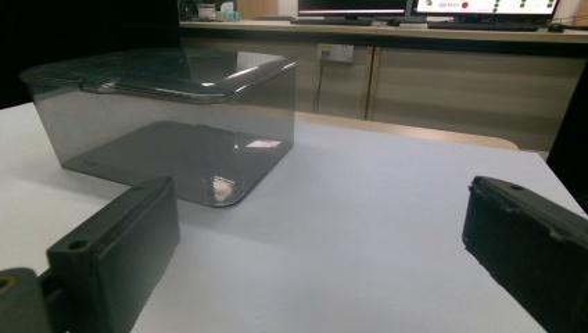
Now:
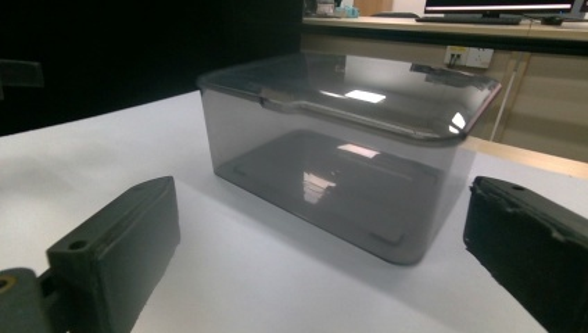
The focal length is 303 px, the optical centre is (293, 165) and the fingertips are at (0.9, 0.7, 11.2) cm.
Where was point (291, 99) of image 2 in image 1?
[105, 81]
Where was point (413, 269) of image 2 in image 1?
[234, 209]
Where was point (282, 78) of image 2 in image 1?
[106, 67]
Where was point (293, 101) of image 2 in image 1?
[106, 83]
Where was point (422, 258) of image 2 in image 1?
[242, 200]
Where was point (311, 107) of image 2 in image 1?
[121, 86]
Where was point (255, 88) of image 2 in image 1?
[76, 75]
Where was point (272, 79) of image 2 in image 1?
[95, 68]
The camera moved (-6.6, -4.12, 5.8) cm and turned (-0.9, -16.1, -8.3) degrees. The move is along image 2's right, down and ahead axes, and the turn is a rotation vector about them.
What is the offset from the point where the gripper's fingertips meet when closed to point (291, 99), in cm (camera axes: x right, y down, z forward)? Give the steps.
In image 1: (105, 81)
Lens distortion: small
Corrected for the turn = (105, 81) rotated by (0.9, 16.1, 8.3) degrees = (219, 68)
Disparity in x = 219 − 291 = -72 px
Pixels from centre = 219 − 293 = -74 px
Depth = (focal length × move right − pixels from centre × move ahead) / disparity = (303 × (-6.6) − (-74) × 5.8) / (-72) = (-1999.8 − (-429.2)) / (-72) = -1570.6 / (-72) = 21.8 cm
Right of the camera = (x − centre x) × depth / focal length = (291 − 293) × 21.8 / 303 = -0.1 cm
Down from the camera = (y − centre y) × depth / focal length = (99 − 165) × 21.8 / 303 = -4.7 cm
Offset = (right, down, depth) − fingertips = (-0.1, -4.7, 21.8) − (0.9, 0.7, 11.2) = (-1.0, -5.4, 10.6) cm
Is that point where the fingertips would close? no
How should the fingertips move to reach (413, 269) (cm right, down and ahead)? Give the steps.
In image 1: (234, 209)
Lens distortion: small
Corrected for the turn = (234, 209) rotated by (0.9, 16.1, 8.3) degrees = (314, 201)
Disparity in x = 314 − 413 = -99 px
Pixels from centre = 314 − 293 = 21 px
Depth = (focal length × move right − pixels from centre × move ahead) / disparity = (303 × (-6.6) − 21 × 5.8) / (-99) = (-1999.8 − 121.8) / (-99) = -2121.6 / (-99) = 21.4 cm
Right of the camera = (x − centre x) × depth / focal length = (413 − 293) × 21.4 / 303 = 8.5 cm
Down from the camera = (y − centre y) × depth / focal length = (269 − 165) × 21.4 / 303 = 7.3 cm
Offset = (right, down, depth) − fingertips = (8.5, 7.3, 21.4) − (0.9, 0.7, 11.2) = (7.6, 6.6, 10.2) cm
Is that point where the fingertips would close? no
